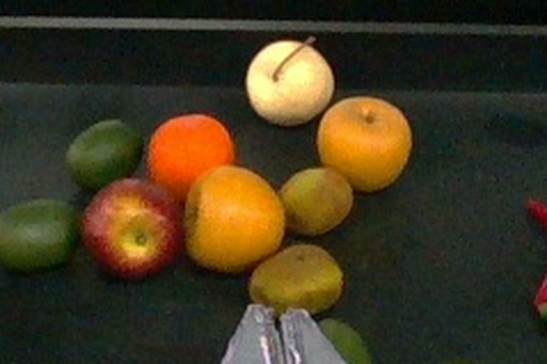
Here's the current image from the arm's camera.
1. What distance separates the red apple at column 131, row 218 from the camera, in centimeters?
70.8
2. the red apple at column 131, row 218 broader than 4.8 cm
True or false?
True.
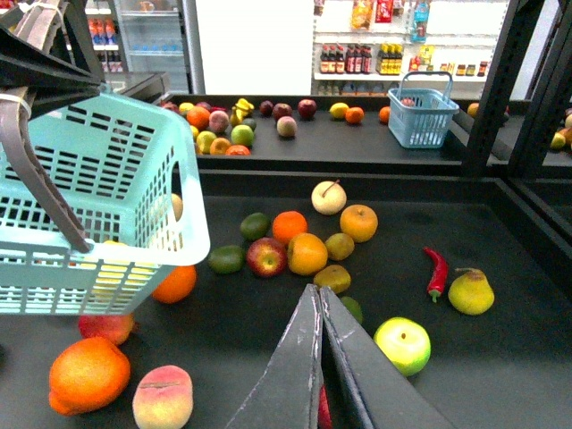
3. What distance separates the red chili at column 435, row 288 from the camera, in centimeters?
67.5
